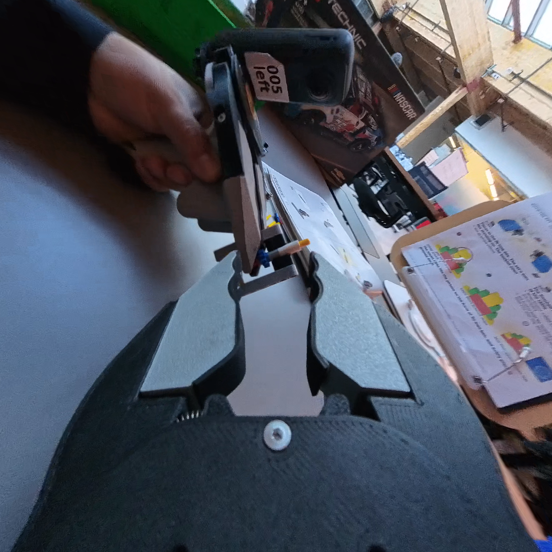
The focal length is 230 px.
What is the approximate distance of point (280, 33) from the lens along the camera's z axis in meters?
0.166

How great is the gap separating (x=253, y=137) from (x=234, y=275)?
133 millimetres

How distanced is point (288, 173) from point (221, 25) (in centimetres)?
23.5

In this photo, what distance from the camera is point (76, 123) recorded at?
19.2 cm

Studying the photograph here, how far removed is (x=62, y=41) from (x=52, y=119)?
0.218 ft

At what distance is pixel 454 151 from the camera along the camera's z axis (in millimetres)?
3457

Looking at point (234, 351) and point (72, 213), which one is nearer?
point (234, 351)

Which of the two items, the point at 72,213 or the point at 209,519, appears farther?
the point at 72,213

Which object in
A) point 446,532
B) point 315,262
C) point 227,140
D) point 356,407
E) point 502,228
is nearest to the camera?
point 446,532

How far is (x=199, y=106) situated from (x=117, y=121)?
6.1 cm

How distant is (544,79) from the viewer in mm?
4847

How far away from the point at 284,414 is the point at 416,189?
1.913 meters

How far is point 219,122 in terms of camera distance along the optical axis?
0.145 m

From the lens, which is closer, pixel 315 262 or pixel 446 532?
pixel 446 532

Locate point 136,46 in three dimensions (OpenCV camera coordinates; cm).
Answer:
(-9.5, -15.7, 15.8)

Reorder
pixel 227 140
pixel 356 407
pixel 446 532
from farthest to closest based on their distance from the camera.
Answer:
pixel 227 140 > pixel 356 407 > pixel 446 532

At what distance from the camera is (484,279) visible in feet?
1.292

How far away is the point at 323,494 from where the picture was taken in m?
0.042

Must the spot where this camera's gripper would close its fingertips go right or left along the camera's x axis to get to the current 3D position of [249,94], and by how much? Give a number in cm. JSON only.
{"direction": "left", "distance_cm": 2.2}

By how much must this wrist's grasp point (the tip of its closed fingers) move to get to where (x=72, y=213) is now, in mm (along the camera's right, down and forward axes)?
(-142, -30, 9)

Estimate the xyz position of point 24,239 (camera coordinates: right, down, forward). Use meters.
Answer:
(-0.149, -0.022, 0.137)

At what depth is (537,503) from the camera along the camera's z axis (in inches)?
52.95

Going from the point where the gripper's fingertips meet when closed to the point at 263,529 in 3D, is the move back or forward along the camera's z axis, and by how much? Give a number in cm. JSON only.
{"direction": "back", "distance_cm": 11.5}

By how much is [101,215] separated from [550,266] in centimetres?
60.7

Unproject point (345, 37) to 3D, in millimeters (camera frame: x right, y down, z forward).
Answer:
(48, -162, 158)

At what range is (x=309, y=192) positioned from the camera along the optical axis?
50.2cm

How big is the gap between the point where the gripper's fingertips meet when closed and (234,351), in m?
0.089
